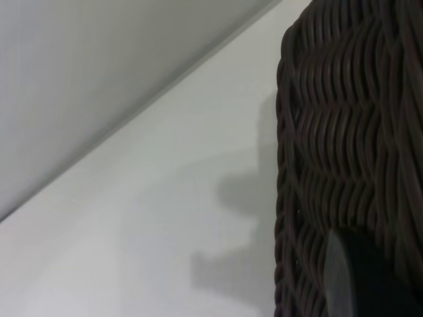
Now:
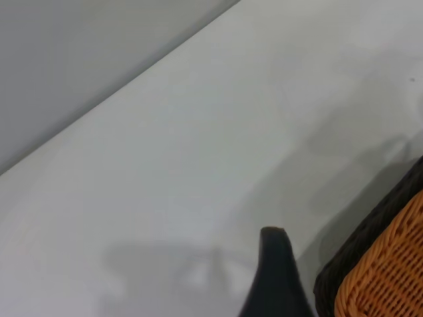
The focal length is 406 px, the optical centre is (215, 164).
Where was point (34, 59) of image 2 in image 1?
[99, 15]
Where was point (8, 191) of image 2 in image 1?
[77, 192]
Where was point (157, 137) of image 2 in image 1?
[268, 125]
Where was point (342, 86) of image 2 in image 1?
out of view
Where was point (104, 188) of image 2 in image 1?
[192, 195]
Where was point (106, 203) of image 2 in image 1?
[194, 217]
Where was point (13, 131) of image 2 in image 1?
[84, 114]
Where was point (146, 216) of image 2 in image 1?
[248, 241]
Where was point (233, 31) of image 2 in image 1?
out of view
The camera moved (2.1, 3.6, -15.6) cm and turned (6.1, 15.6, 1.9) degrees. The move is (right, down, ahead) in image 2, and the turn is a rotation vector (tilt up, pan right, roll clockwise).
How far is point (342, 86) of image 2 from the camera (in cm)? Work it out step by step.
In image 1: out of view, so can't triangulate
Depth ≈ 52.4 cm
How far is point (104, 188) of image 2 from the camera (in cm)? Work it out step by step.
In image 1: (192, 195)
Lens distortion: small
Without the rotation = (192, 195) rotated by (-6.1, -15.6, -1.9) degrees = (77, 245)
Shift in y = 245 - 188 = 57 px
Pixels from centre = 245 - 164 = 81 px
Depth = (focal length * move down - pixels from centre * move ahead) / shift = (406 * 3.6 - 81 * (-15.6)) / 57 = (1461.6 - (-1263.6)) / 57 = 2725.2 / 57 = 47.8 cm
